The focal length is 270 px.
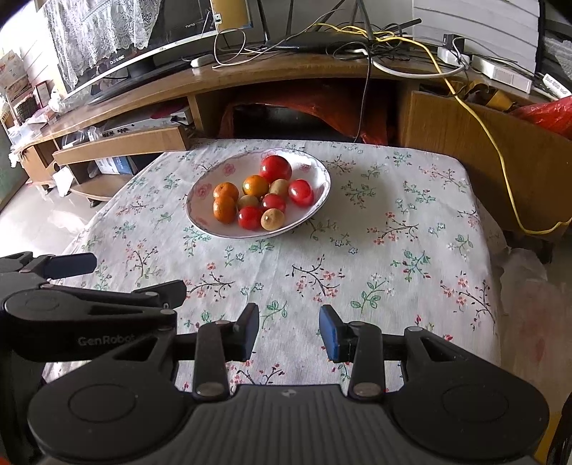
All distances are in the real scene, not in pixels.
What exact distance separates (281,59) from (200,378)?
1.737 feet

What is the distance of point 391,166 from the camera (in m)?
0.37

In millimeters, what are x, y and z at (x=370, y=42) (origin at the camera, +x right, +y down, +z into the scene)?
(169, -429, 410)

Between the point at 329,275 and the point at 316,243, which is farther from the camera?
the point at 316,243

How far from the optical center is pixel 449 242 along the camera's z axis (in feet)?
0.86

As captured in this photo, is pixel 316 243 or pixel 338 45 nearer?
pixel 316 243

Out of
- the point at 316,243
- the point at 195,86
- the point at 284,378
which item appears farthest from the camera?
the point at 195,86

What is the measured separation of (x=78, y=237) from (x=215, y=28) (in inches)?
22.51

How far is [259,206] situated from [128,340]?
9.70 inches

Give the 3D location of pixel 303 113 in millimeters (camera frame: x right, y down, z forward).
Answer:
(32, -281, 506)

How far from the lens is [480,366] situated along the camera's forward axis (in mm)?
56

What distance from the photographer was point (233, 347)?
0.09 metres

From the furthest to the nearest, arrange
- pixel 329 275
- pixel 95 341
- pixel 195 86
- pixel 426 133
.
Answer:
pixel 195 86
pixel 426 133
pixel 329 275
pixel 95 341

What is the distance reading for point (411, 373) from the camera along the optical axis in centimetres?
6.7

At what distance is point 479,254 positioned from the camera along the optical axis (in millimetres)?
241

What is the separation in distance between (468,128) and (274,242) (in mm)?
356

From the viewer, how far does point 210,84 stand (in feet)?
1.31

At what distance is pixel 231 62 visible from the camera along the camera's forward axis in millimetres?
485

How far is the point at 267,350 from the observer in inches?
8.86

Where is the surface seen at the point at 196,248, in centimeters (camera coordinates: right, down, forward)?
(-11.3, 0.0, 31.6)

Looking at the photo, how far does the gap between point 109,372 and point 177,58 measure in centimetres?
100.0

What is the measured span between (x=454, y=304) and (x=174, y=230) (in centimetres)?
34.9

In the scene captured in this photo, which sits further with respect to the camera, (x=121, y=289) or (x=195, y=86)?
(x=195, y=86)
